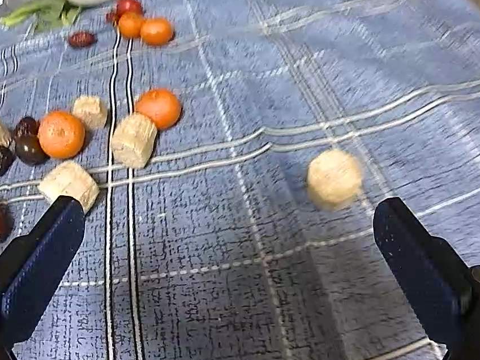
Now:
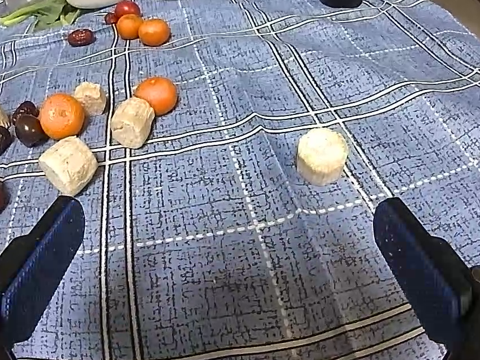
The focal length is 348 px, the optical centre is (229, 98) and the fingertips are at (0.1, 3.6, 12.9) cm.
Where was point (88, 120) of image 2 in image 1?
[90, 135]
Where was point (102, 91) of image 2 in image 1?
[103, 105]
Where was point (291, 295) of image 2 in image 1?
[297, 334]
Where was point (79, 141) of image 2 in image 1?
[78, 166]
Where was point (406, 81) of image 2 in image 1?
[425, 87]
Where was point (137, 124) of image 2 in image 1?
[137, 145]
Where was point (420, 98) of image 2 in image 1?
[441, 106]
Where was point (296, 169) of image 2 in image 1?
[306, 194]
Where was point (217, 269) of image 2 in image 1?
[222, 306]
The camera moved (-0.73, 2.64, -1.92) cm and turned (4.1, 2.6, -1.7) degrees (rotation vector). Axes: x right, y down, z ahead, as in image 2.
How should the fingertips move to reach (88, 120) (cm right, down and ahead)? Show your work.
Same point in image 1: (90, 135)
Lens distortion: small
Without the rotation = (90, 135) rotated by (-4.1, -2.6, 1.7) degrees = (68, 157)
Disparity in y = 157 - 120 = 37 px
Pixels from centre = 157 - 98 = 59 px
Depth = (focal length * move down - pixels from centre * move ahead) / disparity = (348 * 2.64 - 59 * (-1.92)) / 37 = (918.72 - (-113.28)) / 37 = 1032 / 37 = 27.9 cm
Right of the camera: about -11.9 cm
Down from the camera: about 1.9 cm
From the fingertips = (right, down, depth) - fingertips = (-11.9, 1.9, 27.9) - (0.1, 3.6, 12.9) = (-12.0, -1.7, 15.0) cm
Would the fingertips close on that exact spot? no
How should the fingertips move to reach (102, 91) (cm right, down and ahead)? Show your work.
Same point in image 1: (103, 105)
Lens distortion: small
Without the rotation = (103, 105) rotated by (-4.1, -2.6, 1.7) degrees = (84, 126)
Disparity in y = 126 - 91 = 35 px
Pixels from centre = 126 - 98 = 28 px
Depth = (focal length * move down - pixels from centre * move ahead) / disparity = (348 * 2.64 - 28 * (-1.92)) / 35 = (918.72 - (-53.76)) / 35 = 972.48 / 35 = 27.8 cm
Right of the camera: about -10.6 cm
Down from the camera: about -0.5 cm
From the fingertips = (right, down, depth) - fingertips = (-10.6, -0.5, 27.8) - (0.1, 3.6, 12.9) = (-10.7, -4.1, 14.9) cm
Would the fingertips close on that exact spot? no
